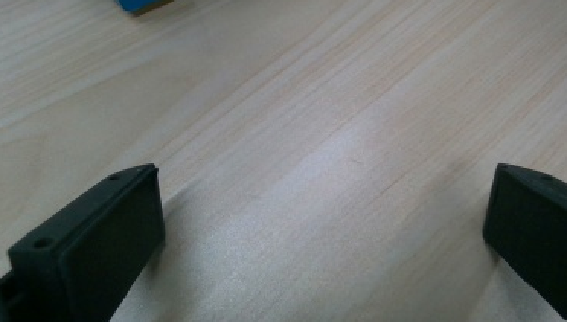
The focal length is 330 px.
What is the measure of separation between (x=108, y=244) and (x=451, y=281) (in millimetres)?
87

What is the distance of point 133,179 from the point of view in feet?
0.245

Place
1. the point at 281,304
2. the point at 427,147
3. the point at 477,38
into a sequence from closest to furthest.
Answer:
the point at 281,304 < the point at 427,147 < the point at 477,38

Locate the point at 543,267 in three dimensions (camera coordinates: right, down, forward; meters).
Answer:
(0.054, 0.022, 0.067)

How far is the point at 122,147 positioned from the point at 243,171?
4.2 cm

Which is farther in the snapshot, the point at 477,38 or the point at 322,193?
the point at 477,38

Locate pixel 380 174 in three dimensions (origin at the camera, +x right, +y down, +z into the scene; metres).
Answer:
(0.031, 0.004, 0.106)

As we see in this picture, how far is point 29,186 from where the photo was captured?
105mm

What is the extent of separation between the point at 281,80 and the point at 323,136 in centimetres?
2.8

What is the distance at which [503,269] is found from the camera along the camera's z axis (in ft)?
0.306

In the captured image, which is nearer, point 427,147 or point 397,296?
point 397,296

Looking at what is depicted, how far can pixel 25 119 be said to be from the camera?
11.6cm

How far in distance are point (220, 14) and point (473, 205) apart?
0.393 feet

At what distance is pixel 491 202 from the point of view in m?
0.082

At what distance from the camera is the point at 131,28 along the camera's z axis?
0.135 m

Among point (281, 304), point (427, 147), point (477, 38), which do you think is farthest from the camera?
point (477, 38)

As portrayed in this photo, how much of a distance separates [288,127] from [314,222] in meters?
0.034

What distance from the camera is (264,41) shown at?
0.131 m

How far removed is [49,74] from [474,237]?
158mm

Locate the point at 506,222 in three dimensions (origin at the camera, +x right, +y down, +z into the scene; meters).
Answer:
(0.052, 0.014, 0.076)

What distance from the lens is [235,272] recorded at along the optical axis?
3.70 inches

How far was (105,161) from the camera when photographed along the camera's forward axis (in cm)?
10.9

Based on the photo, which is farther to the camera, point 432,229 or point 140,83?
point 140,83
